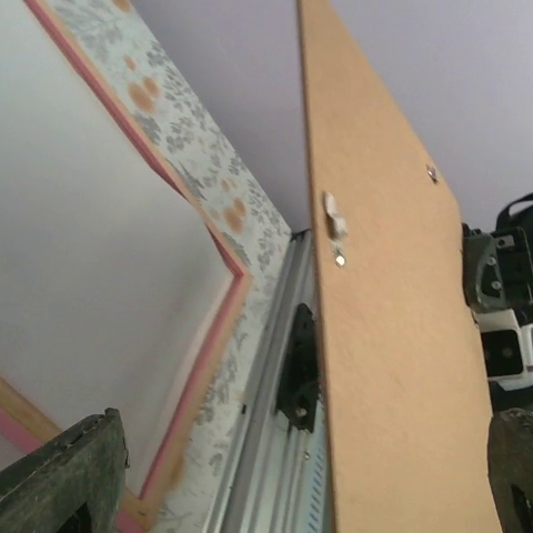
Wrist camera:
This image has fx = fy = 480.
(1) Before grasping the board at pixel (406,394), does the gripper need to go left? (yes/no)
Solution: no
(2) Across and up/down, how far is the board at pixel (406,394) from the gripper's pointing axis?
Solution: right: 0.04 metres, down: 0.06 metres
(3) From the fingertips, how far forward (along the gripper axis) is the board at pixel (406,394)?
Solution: 0.08 metres
